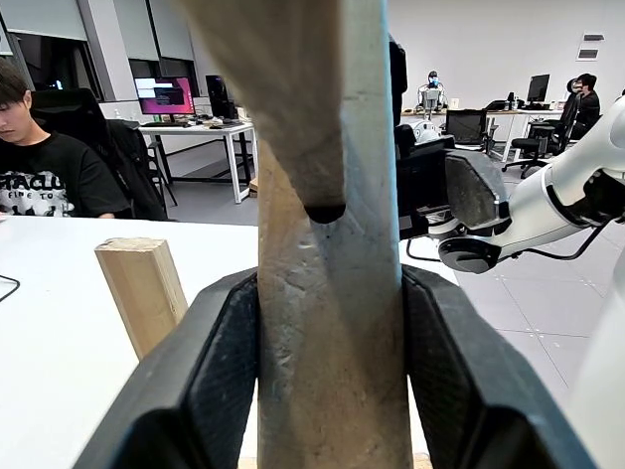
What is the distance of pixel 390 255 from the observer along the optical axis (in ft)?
0.255

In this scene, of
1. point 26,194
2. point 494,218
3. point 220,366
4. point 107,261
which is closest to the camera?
point 220,366

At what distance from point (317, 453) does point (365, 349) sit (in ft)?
0.100

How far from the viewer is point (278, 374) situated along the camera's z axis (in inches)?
3.09

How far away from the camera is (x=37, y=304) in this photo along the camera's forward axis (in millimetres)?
493

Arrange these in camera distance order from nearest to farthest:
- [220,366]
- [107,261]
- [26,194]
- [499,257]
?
[220,366]
[107,261]
[499,257]
[26,194]

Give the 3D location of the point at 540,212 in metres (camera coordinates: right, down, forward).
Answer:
(0.228, -0.022, 0.299)

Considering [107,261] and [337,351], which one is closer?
[337,351]

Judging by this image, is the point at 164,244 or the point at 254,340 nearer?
the point at 254,340

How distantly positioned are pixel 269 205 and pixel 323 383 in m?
0.049

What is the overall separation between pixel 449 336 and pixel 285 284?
1.58 inches

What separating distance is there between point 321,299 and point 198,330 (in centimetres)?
3.0

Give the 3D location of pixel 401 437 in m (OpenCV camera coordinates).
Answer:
(0.023, 0.053, 0.075)

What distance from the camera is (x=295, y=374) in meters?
0.078

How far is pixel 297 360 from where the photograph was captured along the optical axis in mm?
77

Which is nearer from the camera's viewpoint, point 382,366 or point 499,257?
point 382,366

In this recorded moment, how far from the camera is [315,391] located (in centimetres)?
7.6

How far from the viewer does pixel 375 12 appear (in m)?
0.084

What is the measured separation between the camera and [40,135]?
1005 mm

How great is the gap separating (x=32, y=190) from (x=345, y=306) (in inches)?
51.24

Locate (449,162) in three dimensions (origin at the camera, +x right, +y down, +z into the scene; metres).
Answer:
(0.074, -0.039, 0.164)

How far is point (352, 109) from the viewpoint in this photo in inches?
3.08

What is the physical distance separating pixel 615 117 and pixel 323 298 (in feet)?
0.979
